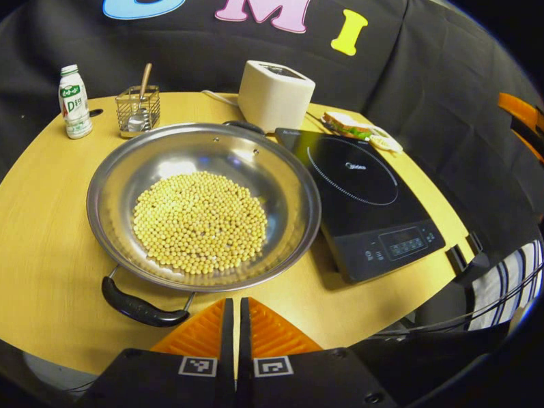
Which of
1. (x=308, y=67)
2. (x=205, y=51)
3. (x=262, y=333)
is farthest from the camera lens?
(x=308, y=67)

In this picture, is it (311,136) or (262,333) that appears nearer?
(262,333)

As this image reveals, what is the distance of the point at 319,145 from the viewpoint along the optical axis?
0.41 meters

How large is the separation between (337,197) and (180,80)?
2.227 feet

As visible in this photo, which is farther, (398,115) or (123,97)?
(398,115)

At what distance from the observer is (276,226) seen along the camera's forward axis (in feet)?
0.91

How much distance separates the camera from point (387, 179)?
0.39 metres

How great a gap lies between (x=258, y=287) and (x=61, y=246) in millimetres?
267

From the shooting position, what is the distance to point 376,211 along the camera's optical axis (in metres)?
0.31

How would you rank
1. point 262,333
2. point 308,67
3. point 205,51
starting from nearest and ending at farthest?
1. point 262,333
2. point 205,51
3. point 308,67

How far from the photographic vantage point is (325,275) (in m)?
0.27

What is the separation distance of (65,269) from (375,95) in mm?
1254

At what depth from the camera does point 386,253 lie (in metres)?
0.25

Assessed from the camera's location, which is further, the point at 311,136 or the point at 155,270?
the point at 311,136

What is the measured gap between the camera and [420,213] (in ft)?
1.11

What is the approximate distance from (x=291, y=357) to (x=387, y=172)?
0.44 meters

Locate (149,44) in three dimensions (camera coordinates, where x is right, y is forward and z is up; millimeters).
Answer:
(-357, 429, 588)

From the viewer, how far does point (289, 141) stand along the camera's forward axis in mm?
386

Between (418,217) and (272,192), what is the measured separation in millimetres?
267

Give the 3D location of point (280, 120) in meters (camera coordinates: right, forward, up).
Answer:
(0.025, 0.457, 0.211)

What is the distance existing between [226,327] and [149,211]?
20.7 cm

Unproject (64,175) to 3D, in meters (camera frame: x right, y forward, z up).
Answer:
(-0.364, 0.253, 0.057)

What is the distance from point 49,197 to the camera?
0.21m
